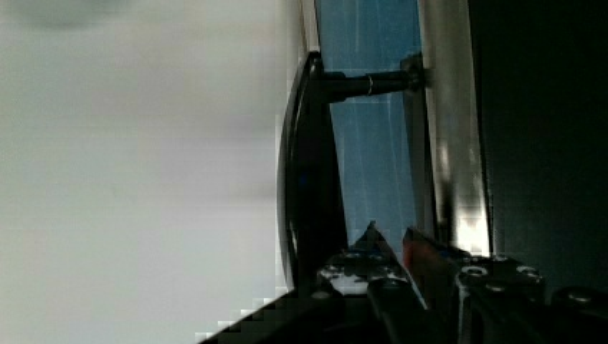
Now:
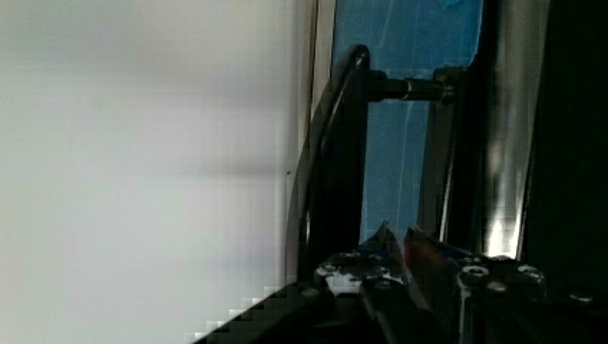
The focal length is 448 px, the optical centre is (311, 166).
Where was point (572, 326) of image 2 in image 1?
on the gripper
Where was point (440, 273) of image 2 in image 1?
on the gripper
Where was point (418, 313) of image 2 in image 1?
on the gripper
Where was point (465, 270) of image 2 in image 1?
on the gripper
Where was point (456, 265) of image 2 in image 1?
on the gripper
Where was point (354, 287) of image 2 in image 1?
on the gripper
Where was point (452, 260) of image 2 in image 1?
on the gripper
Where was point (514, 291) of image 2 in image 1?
on the gripper
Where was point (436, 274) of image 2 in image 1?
on the gripper
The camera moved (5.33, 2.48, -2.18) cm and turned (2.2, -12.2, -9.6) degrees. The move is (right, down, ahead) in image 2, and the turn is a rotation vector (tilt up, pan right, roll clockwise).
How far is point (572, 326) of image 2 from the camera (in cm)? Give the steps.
Match in image 1: it moves with the camera, so can't triangulate
Estimated depth ≈ 8.7 cm
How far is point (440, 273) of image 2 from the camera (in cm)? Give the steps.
Match in image 1: it moves with the camera, so can't triangulate
Estimated depth ≈ 15.0 cm
